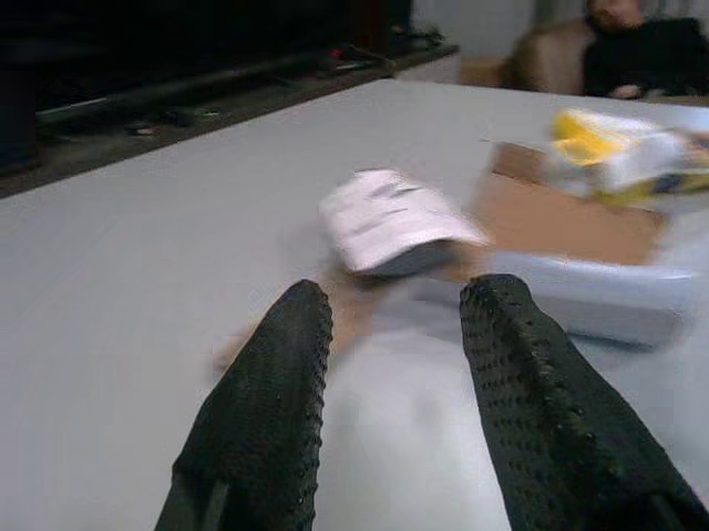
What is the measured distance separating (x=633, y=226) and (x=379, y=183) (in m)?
0.206

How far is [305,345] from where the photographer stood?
75 mm

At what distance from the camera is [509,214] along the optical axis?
1.234ft

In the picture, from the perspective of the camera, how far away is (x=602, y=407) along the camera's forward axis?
0.199 feet

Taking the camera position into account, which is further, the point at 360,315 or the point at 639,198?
the point at 639,198

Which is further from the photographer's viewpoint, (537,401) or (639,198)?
(639,198)

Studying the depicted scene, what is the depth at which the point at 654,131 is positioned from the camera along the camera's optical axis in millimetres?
395

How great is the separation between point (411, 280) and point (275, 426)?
27.9cm

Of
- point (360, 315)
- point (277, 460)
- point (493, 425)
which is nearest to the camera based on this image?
point (277, 460)

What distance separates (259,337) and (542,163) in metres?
0.376

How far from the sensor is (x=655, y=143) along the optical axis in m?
0.379

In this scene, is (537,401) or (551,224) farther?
(551,224)

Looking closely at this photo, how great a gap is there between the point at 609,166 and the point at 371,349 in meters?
0.259

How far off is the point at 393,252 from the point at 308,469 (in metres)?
0.229

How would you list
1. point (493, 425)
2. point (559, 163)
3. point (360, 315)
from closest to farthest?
point (493, 425), point (360, 315), point (559, 163)

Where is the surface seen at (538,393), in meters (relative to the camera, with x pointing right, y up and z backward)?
(0.025, -0.018, -0.063)

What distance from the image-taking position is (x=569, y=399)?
61mm

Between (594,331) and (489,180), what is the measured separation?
0.656 ft

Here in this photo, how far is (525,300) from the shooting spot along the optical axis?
0.273 ft

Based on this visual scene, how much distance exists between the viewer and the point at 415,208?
33.8cm

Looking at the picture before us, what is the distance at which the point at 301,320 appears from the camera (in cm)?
8.2

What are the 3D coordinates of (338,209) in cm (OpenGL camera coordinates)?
(-1.5, 4.4, -34.3)

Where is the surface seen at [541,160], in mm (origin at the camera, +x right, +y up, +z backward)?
(160, 94, -393)
